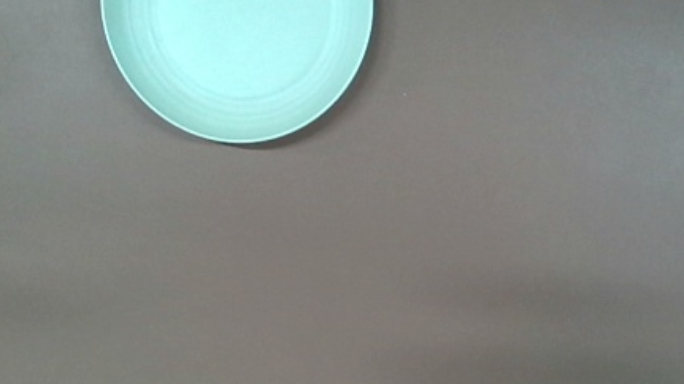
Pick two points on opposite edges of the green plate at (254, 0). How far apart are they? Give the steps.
Actual size: about 22.7 cm
Opposite edges: (100, 0), (372, 0)
Size in pixels = 372 - 100 = 272 px
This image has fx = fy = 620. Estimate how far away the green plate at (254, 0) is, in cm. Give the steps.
Distance = focal length * actual size / size in pixels = 620 * 22.7 / 272 = 51.7 cm
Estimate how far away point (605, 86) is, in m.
0.540
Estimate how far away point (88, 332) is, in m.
0.579
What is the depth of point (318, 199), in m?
0.557
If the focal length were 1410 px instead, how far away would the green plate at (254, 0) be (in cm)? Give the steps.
Distance = focal length * actual size / size in pixels = 1410 * 22.7 / 272 = 117.7 cm
